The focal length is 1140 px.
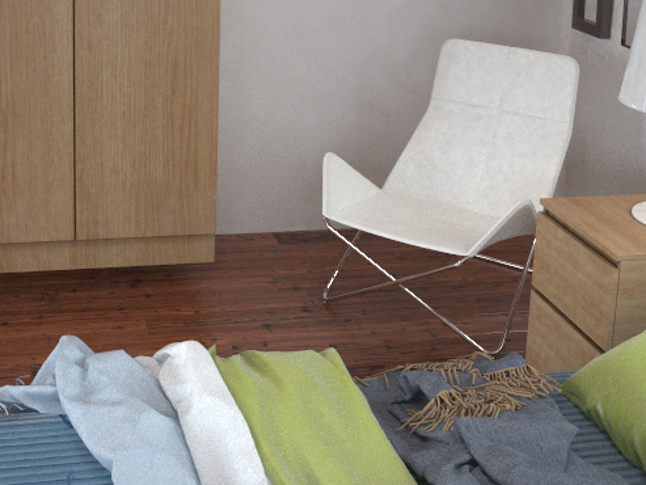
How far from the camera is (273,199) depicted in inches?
169

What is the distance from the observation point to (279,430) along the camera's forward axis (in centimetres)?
223

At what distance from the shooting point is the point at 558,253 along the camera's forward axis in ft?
10.1

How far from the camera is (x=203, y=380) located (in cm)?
233

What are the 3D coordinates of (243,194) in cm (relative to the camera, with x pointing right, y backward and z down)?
(-30, -426, -18)

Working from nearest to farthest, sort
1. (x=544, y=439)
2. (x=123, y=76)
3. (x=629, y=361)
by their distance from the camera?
1. (x=544, y=439)
2. (x=629, y=361)
3. (x=123, y=76)

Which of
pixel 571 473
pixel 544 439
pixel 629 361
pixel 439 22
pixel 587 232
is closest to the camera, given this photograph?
pixel 571 473

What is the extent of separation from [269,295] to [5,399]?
4.70 feet

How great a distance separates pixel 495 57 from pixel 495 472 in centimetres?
204

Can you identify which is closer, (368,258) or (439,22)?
(368,258)

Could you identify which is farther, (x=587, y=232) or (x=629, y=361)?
(x=587, y=232)

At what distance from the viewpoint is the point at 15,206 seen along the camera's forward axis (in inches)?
136

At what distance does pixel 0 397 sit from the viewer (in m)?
2.44

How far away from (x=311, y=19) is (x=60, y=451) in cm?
222

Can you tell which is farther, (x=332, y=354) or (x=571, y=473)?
(x=332, y=354)

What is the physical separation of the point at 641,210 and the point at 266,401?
130 cm

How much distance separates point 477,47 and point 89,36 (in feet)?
4.32

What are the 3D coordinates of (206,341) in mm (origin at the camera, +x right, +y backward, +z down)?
(-345, -3444, 286)

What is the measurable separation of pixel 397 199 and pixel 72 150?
1.09 m

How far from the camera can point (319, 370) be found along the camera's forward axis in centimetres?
247

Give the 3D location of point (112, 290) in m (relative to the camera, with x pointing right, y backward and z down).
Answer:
(-0.69, -3.76, 0.15)

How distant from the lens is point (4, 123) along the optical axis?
3348 mm

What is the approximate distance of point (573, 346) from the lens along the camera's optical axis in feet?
10.0
